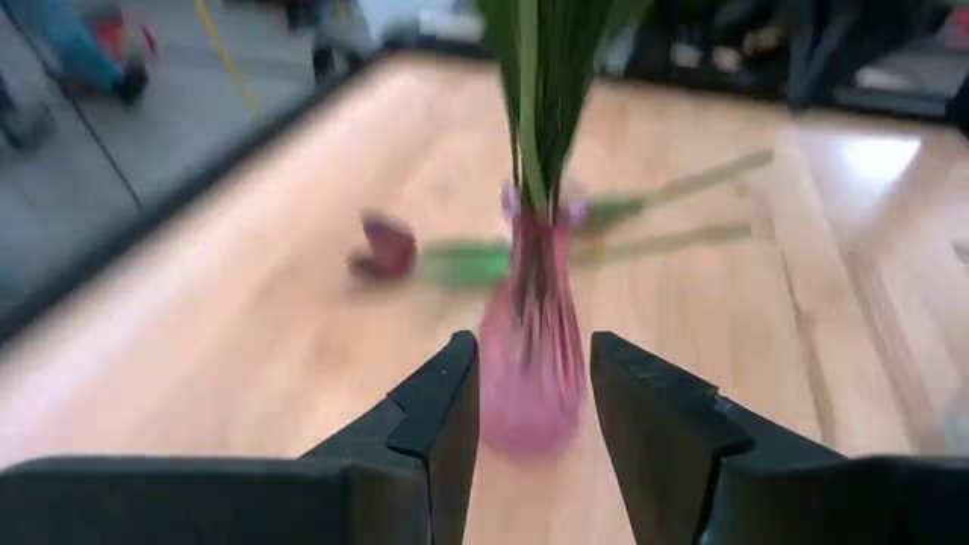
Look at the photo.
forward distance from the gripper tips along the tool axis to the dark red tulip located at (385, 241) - 9.8 in
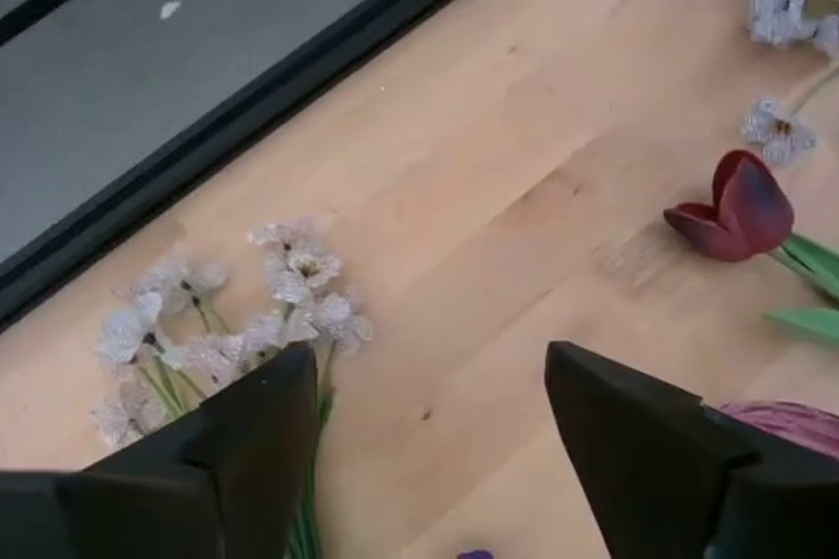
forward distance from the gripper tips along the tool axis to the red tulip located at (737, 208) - 5.0 in
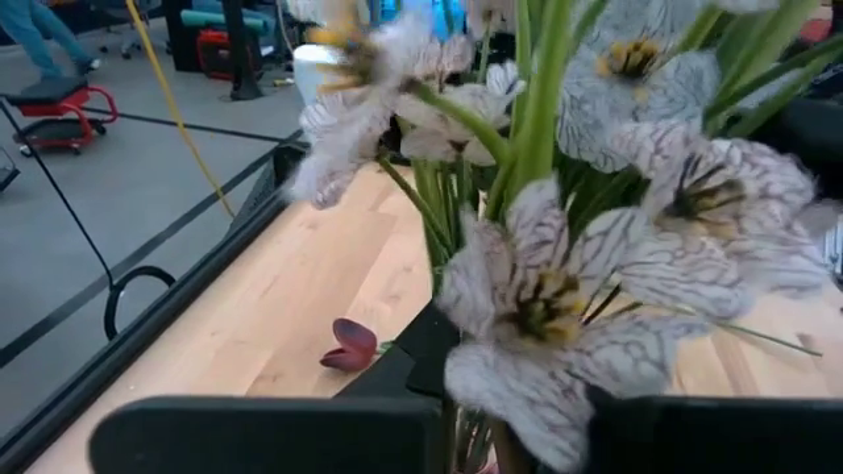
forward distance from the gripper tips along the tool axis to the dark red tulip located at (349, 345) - 8.9 in
